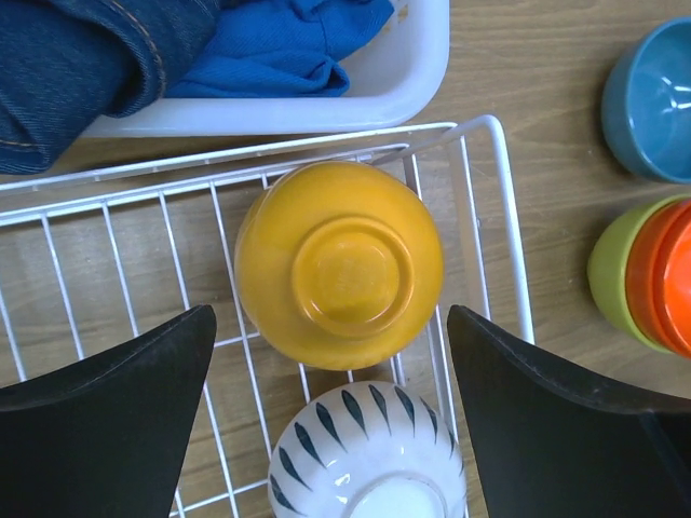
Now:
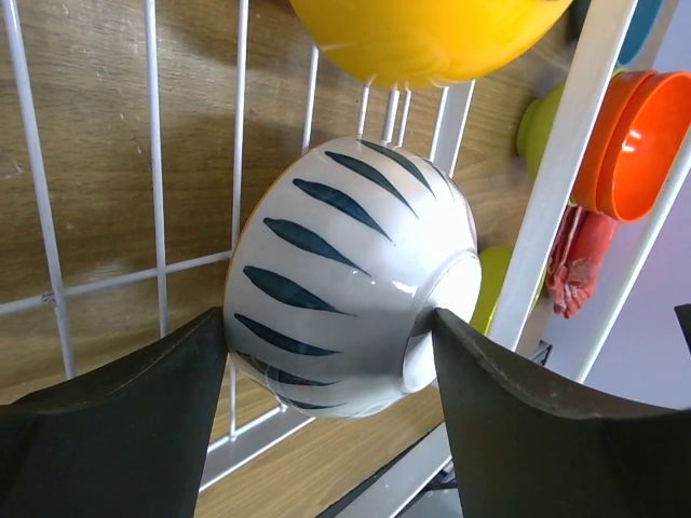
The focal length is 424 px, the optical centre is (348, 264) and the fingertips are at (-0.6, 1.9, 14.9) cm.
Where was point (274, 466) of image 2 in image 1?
out of view
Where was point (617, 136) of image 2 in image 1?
[659, 266]
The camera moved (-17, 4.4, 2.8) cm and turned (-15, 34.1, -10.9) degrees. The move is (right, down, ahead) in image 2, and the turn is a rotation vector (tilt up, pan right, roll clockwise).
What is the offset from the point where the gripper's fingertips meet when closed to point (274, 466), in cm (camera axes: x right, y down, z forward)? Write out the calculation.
Match in image 1: out of view, so can't triangulate
Depth by eye: about 29.4 cm
Right of the camera: about -5.1 cm
Down from the camera: about 14.2 cm
Offset = (right, down, depth) - fingertips = (-5.1, 14.2, 29.4) - (-0.6, 1.9, 14.9) = (-4.5, 12.3, 14.5) cm
Between the fingers? no
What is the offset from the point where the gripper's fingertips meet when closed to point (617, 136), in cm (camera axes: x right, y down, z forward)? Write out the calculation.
Match in image 1: (659, 266)
Lens distortion: small
Without the rotation = (659, 266) rotated by (15, -34.1, 10.9) degrees = (372, 188)
Disparity in x = 372 - 617 = -245 px
Pixels from centre = 372 - 348 = 24 px
Depth = (focal length * move right - pixels from centre * move ahead) / disparity = (424 * (-17) - 24 * 2.8) / (-245) = (-7208 - 67.2) / (-245) = -7275.2 / (-245) = 29.7 cm
Right of the camera: about 19.1 cm
Down from the camera: about -9.1 cm
Offset = (right, down, depth) - fingertips = (19.1, -9.1, 29.7) - (-0.6, 1.9, 14.9) = (19.7, -11.0, 14.8) cm
Between the fingers? no
